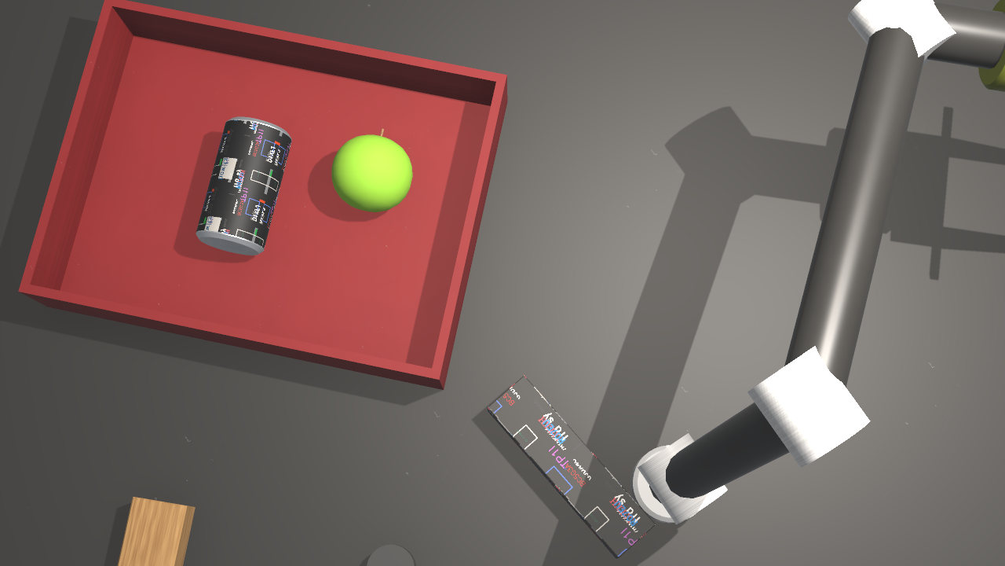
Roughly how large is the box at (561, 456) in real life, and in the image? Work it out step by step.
Actual span: about 18.3 cm
Endpoints: (505, 391), (636, 542)
Span in pixels = sqrt((636 - 505)^2 + (542 - 391)^2) = 200 px
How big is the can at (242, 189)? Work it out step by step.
Actual span: about 12.9 cm
Endpoints: (227, 251), (261, 120)
Span in pixels = sqrt((261 - 227)^2 + (251 - 120)^2) = 135 px
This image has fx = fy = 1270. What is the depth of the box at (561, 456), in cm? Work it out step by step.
Depth = focal length * actual span / span in pixels = 1270 * 18.3 / 200 = 116.2 cm
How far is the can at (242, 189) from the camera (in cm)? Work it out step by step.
Depth = focal length * actual span / span in pixels = 1270 * 12.9 / 135 = 121.4 cm
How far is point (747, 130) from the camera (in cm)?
127.9
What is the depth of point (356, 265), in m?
1.250
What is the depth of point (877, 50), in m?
0.904
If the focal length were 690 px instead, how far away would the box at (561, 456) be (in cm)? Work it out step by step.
Depth = focal length * actual span / span in pixels = 690 * 18.3 / 200 = 63.1 cm
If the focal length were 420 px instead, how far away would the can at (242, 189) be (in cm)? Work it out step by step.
Depth = focal length * actual span / span in pixels = 420 * 12.9 / 135 = 40.1 cm
